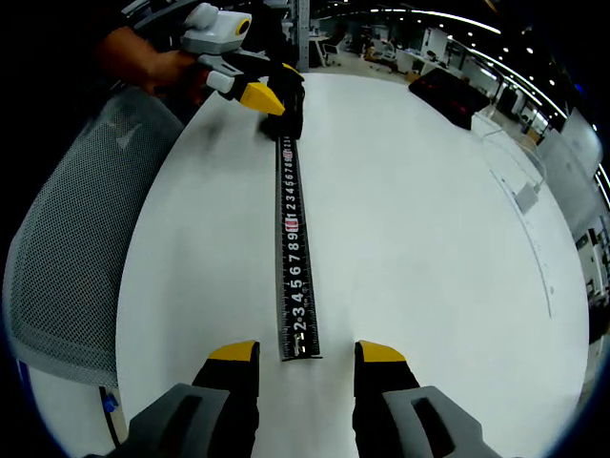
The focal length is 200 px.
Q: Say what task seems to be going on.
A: Extending a tape measure
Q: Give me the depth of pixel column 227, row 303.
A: ~14.6 cm.
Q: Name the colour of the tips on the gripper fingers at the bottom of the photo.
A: Yellow
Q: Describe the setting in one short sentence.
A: A smooth white table stands in an office with desks and chairs in the background.
